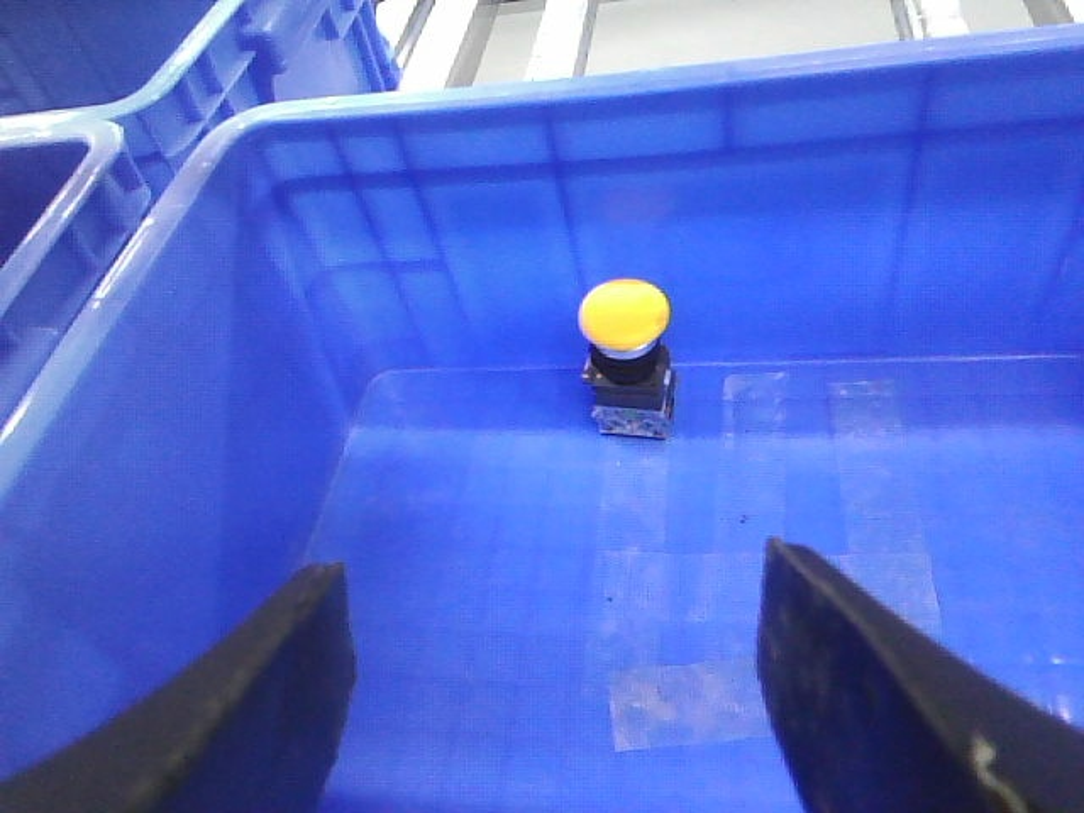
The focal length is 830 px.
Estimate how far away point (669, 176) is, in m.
0.343
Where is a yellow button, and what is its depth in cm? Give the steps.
Location: (622, 312)
Endpoints: (580, 315), (669, 315)
Size in the image = 669 − 580 = 89 px
Actual size ≈ 3.8 cm
Depth = focal length × actual size ÷ size in the image = 830 × 3.8 ÷ 89 = 35.4 cm
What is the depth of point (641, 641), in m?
0.346
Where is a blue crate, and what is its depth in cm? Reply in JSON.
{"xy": [322, 365], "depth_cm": 41.9}
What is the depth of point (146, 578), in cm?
29.6
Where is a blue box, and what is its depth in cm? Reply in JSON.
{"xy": [73, 190], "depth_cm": 34.7}
